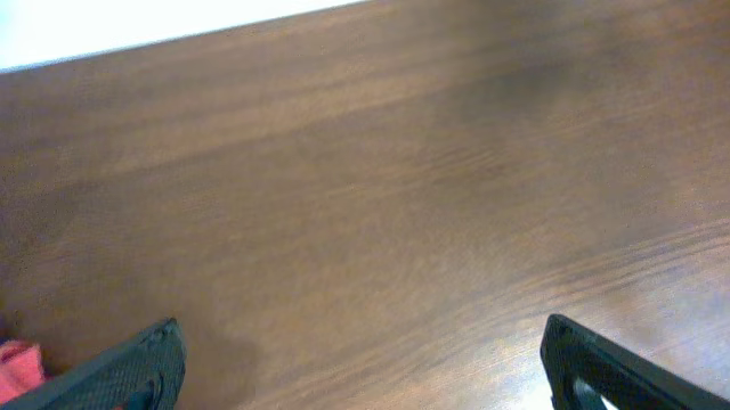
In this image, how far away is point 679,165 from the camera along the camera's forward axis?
0.432 metres

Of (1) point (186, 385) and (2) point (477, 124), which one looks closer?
(1) point (186, 385)

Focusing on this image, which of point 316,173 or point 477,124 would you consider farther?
point 477,124

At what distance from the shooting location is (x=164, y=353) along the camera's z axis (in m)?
0.086

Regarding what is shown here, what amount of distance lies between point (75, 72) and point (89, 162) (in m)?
0.109

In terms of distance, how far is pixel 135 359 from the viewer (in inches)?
2.96

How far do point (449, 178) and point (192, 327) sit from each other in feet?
0.956

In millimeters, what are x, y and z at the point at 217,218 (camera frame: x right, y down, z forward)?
(-146, 12, 362)

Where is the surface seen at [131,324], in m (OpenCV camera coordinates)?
(-0.209, 0.105, 0.327)

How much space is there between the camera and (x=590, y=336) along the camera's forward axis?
0.078m

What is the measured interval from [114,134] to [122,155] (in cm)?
2.5

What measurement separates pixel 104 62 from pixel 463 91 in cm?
40.2

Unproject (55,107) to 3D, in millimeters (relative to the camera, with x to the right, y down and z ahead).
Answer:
(-322, -102, 379)

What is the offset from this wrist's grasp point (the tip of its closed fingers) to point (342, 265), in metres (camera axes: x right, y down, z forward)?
(-0.022, 0.024, 0.265)

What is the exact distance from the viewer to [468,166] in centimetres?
40.5

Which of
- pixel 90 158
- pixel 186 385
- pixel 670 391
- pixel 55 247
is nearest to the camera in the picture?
pixel 670 391

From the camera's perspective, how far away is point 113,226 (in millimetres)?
350

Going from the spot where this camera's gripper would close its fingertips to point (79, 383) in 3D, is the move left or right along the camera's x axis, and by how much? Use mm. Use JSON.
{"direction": "left", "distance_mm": 48}

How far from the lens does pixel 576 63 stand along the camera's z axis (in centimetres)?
46.3

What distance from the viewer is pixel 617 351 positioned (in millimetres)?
72

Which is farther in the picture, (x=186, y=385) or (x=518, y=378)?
(x=518, y=378)

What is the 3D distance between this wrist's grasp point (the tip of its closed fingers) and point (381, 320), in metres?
0.265

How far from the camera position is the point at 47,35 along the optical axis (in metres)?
0.365

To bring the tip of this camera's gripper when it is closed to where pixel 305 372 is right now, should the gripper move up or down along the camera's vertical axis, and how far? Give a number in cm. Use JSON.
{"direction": "down", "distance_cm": 11.5}

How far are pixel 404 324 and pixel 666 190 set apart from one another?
0.342 meters

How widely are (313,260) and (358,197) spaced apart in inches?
3.10

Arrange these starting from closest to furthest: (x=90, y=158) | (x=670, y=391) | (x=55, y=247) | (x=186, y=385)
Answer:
(x=670, y=391)
(x=186, y=385)
(x=55, y=247)
(x=90, y=158)
